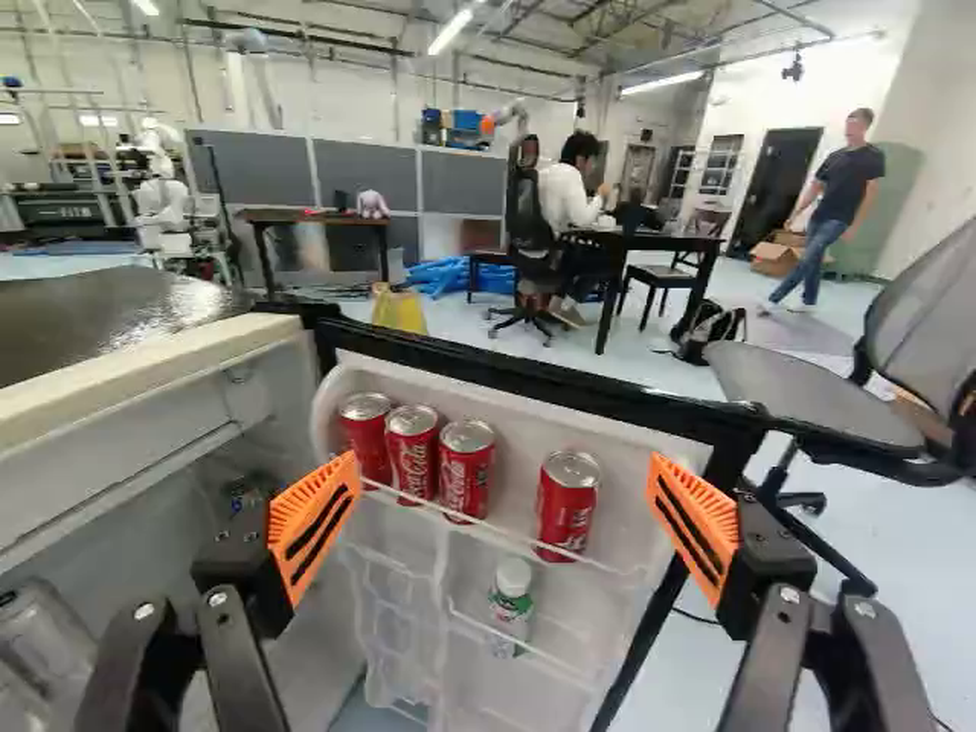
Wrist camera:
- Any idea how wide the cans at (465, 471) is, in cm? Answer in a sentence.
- To fit around the cans at (465, 471), the fingers should spread 5.2 cm.
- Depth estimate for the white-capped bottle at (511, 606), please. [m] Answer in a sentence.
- From the viewpoint of this photo, the white-capped bottle at (511, 606) is 0.410 m away.
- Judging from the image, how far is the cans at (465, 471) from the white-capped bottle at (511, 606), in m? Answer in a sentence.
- Going straight from the cans at (465, 471) to the white-capped bottle at (511, 606) covers 0.183 m.
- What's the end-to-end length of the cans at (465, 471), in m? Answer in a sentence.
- The object referred to as the cans at (465, 471) is roughly 0.096 m long.
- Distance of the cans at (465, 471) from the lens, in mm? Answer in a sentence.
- The cans at (465, 471) has a depth from the camera of 351 mm.
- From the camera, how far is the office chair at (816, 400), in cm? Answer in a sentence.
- The office chair at (816, 400) lies at roughly 89.1 cm from the camera.
